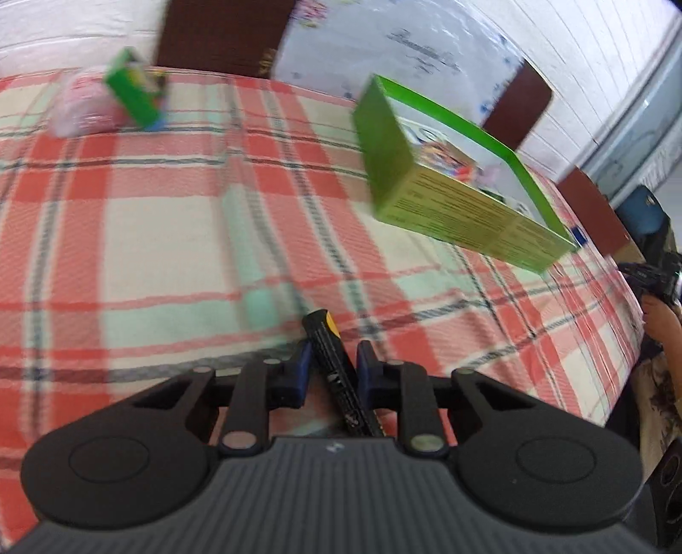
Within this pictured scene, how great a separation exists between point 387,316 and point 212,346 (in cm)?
11.3

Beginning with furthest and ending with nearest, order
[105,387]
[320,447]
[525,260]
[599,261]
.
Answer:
[599,261] > [525,260] > [105,387] > [320,447]

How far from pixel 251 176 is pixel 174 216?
0.073 m

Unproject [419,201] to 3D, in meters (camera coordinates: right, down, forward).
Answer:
(0.073, -0.061, 0.258)

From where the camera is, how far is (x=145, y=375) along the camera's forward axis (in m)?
0.125

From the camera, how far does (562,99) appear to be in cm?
61.7

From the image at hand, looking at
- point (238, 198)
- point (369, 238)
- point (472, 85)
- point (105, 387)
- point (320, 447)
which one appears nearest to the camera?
point (320, 447)

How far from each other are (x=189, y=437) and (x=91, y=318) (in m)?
0.114

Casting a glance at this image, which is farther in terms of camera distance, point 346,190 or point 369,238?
point 346,190

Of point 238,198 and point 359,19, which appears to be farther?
point 359,19

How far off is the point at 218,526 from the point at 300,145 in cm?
30.5

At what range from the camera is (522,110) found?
59.7cm

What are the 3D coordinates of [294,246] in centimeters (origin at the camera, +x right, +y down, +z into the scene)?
(-2.5, -1.9, 20.9)

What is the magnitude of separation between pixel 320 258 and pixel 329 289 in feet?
0.079

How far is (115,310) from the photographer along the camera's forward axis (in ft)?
0.442

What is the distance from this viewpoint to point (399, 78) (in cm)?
45.5

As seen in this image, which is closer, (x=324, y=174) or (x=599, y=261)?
(x=324, y=174)

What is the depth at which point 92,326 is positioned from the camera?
4.88 inches

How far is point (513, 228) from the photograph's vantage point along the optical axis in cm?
29.0

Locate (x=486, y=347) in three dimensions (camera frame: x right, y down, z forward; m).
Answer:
(0.126, 0.060, 0.234)

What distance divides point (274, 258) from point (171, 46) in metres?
0.353

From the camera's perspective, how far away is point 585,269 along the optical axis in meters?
0.514

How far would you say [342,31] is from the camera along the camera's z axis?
0.357 m
